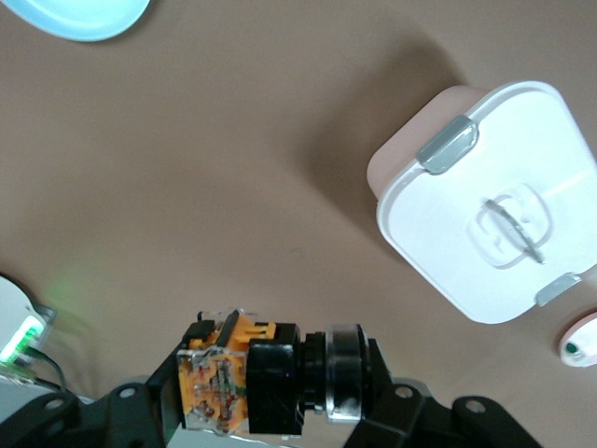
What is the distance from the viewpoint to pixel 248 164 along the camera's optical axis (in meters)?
0.521

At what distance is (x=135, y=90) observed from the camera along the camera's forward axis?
1.482 feet

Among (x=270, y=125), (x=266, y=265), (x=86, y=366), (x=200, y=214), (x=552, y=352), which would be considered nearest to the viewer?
(x=270, y=125)

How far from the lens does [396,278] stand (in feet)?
2.199

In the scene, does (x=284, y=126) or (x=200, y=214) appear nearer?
(x=284, y=126)

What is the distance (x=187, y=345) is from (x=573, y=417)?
131.4cm

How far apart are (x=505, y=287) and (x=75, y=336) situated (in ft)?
2.327

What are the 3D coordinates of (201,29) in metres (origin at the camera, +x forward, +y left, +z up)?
(0.428, 0.119, 0.237)

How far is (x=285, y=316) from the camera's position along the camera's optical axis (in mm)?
681

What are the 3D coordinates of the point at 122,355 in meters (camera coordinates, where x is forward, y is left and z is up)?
(0.676, 0.337, -0.240)

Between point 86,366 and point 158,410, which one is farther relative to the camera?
point 86,366

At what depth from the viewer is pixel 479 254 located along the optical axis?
1.522 feet

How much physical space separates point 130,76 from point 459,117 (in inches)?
15.30

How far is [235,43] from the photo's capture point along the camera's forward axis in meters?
0.440

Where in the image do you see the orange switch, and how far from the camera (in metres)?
(213, 385), 0.121 metres

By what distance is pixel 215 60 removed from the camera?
1.466 ft

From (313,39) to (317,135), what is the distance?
0.403 ft

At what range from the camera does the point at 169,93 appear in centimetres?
45.9
